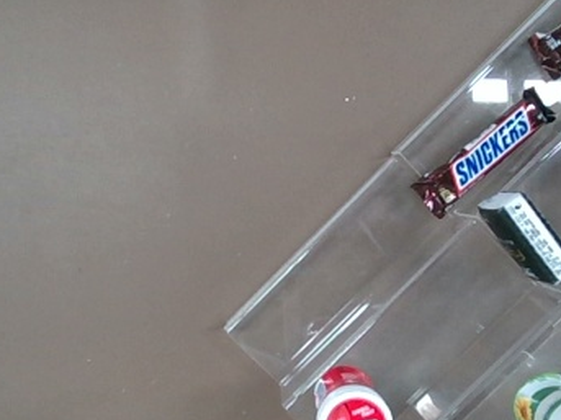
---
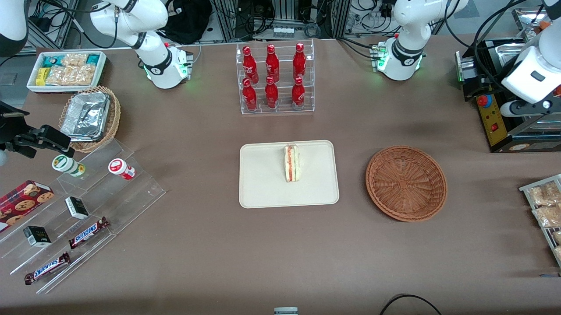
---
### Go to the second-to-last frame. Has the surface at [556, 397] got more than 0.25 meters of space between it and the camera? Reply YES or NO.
YES

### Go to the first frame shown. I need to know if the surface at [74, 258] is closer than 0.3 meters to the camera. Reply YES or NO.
NO

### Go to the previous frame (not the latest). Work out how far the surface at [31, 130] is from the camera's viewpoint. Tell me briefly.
From the lens, the surface at [31, 130] is about 0.602 meters away.

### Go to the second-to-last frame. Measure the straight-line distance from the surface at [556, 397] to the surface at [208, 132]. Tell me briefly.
The distance from the surface at [556, 397] to the surface at [208, 132] is 0.366 meters.

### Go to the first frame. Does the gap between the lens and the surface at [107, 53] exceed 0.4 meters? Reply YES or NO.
YES

